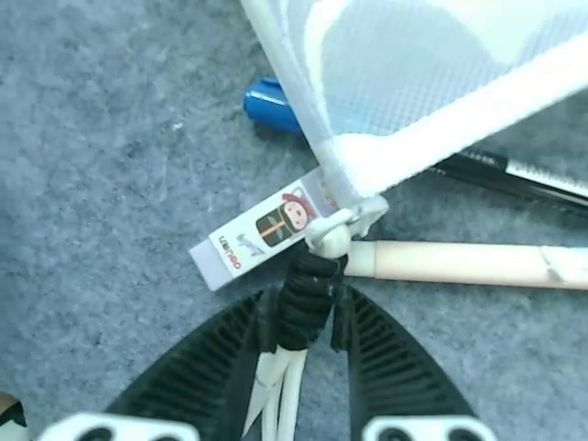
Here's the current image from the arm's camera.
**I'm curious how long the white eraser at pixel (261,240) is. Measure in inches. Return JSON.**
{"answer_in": 1.9}

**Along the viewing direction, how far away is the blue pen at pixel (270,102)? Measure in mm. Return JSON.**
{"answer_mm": 127}

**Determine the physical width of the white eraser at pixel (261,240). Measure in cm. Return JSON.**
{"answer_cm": 1.6}

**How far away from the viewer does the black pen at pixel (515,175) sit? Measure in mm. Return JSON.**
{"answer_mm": 119}

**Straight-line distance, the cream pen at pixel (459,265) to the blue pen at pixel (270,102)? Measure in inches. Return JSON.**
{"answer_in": 3.0}

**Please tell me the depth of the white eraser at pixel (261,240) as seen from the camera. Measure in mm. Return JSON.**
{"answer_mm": 128}

